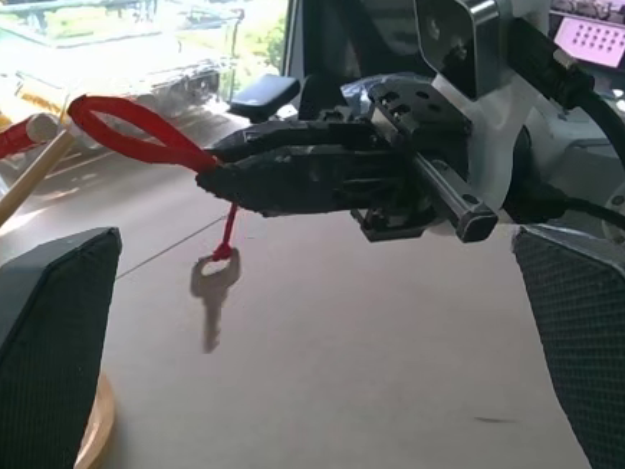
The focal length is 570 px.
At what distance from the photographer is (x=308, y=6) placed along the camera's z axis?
0.93m

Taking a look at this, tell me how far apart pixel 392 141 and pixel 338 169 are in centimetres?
2.6

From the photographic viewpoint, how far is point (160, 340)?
39.1 cm

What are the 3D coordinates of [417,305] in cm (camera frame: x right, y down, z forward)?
(8.5, 5.8, 47.4)

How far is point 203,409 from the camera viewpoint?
34.6 centimetres

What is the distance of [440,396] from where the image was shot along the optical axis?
1.272ft

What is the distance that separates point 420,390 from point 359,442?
67 mm

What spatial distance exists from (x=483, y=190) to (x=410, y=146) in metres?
0.04

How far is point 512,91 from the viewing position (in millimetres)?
210

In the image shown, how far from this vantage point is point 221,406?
0.35 meters

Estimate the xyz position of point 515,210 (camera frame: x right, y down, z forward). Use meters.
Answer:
(0.085, -0.010, 0.247)

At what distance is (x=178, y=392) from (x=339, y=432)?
0.10m

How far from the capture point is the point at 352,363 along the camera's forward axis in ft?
1.32

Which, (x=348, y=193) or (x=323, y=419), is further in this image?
(x=323, y=419)

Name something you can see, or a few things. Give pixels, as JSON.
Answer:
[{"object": "small silver key", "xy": [210, 294]}]

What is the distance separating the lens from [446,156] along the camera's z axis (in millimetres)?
215

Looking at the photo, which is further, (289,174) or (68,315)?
(289,174)

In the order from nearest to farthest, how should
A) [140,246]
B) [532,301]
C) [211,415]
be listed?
[532,301], [211,415], [140,246]
